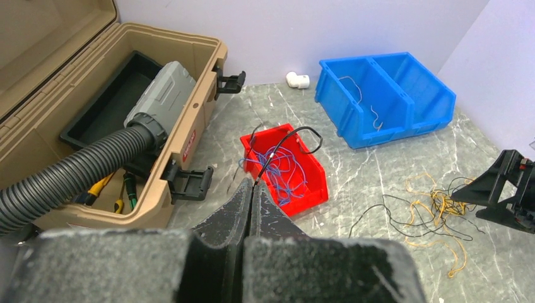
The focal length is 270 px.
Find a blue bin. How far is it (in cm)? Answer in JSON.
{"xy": [387, 102], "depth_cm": 71.2}
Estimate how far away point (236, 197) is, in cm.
11.3
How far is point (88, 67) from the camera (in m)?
0.50
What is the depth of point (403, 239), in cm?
54.9
